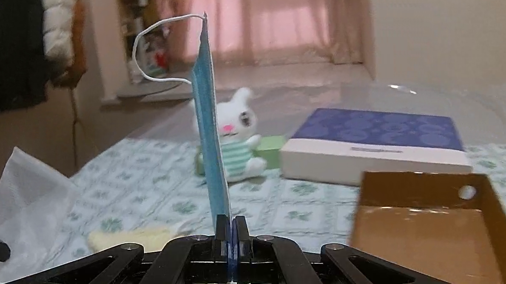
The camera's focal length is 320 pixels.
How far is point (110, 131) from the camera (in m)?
1.81
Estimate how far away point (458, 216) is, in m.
0.38
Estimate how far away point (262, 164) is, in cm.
59.5
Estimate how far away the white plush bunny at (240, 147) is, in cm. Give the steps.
Physical span: about 15.5 cm
Endpoints: (230, 100), (248, 177)
Apparent span = sqrt((248 - 230)^2 + (177 - 100)^2) = 79 px
Distance = focal length * physical span / apparent span = 320 * 15.5 / 79 = 62.8 cm
